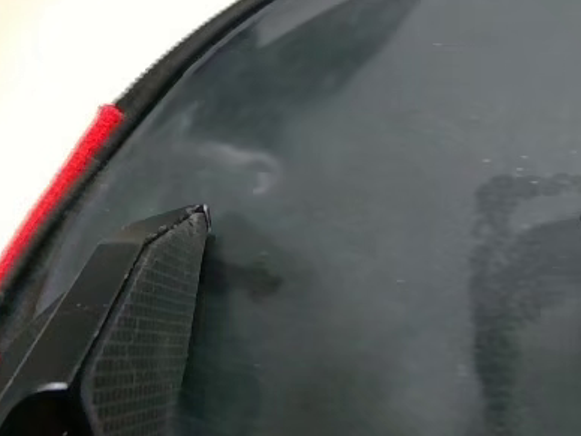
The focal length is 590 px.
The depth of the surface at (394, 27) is 11.8 cm.
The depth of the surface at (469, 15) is 11.6 cm.
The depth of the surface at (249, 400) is 9.4 cm.
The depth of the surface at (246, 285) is 10.2 cm.
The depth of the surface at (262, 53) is 11.8 cm.
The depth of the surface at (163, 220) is 9.0 cm.
